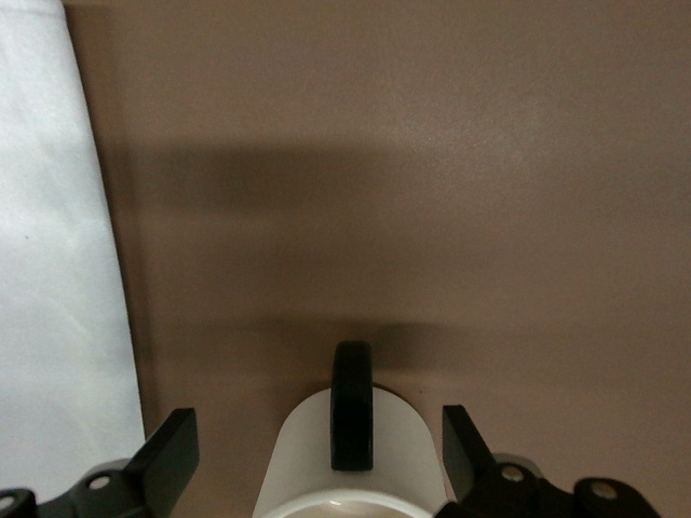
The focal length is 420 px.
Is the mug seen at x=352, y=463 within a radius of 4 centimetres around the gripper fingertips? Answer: Yes.
